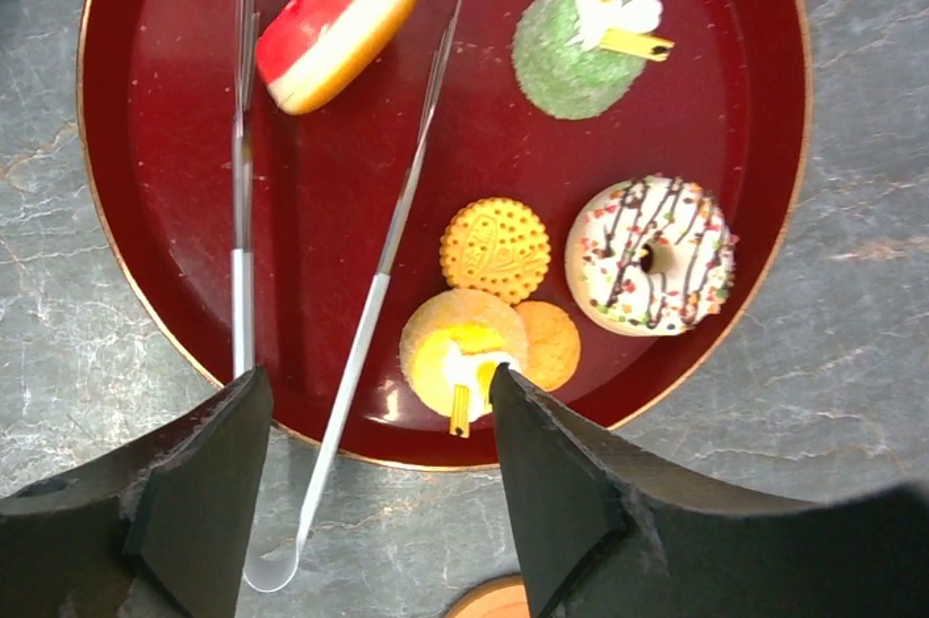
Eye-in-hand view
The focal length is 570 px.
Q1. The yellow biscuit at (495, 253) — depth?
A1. 24.8 cm

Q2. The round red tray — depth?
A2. 26.1 cm

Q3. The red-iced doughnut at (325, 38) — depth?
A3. 20.0 cm

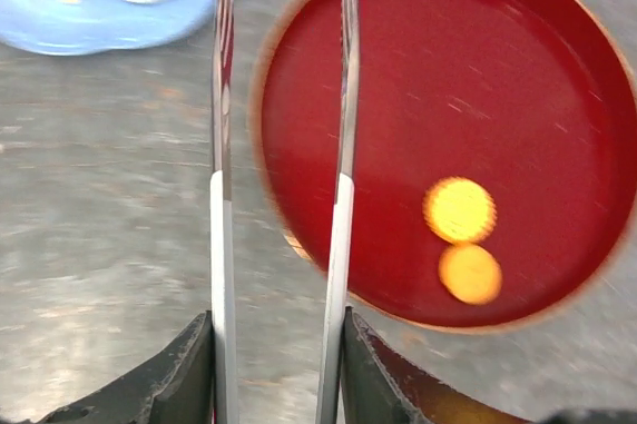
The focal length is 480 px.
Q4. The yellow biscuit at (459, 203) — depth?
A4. 35.5 cm

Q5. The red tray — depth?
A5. 38.2 cm

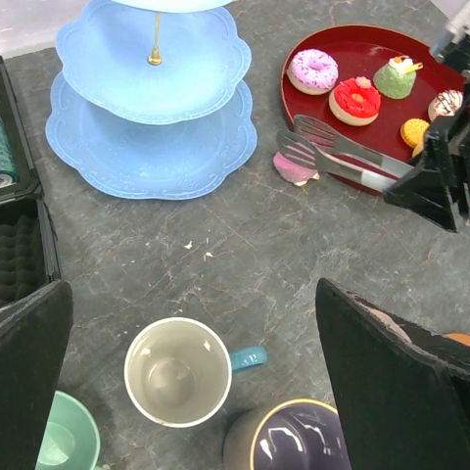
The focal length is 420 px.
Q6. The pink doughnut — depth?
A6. 58.0 cm

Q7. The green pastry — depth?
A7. 59.3 cm

